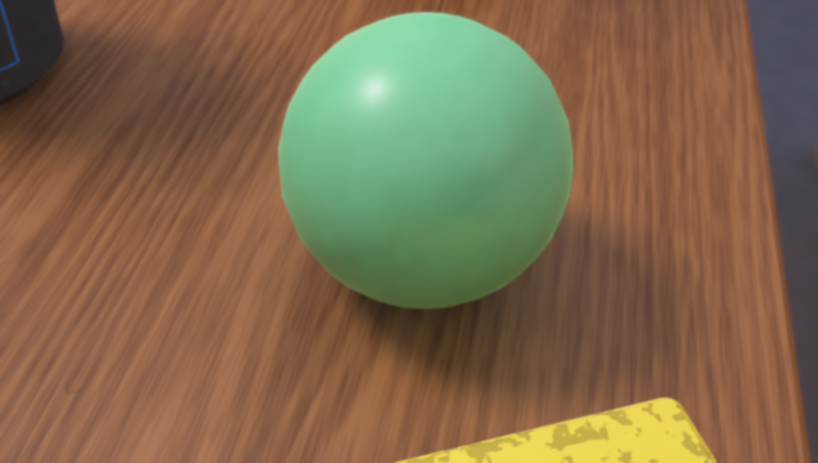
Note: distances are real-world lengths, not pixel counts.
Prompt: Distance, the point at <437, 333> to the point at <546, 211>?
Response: Roughly 1.7 inches in a straight line.

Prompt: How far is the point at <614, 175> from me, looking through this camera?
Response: I'd estimate 10.8 inches.

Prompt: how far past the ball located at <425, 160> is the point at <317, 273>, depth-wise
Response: Estimated 2.1 inches.

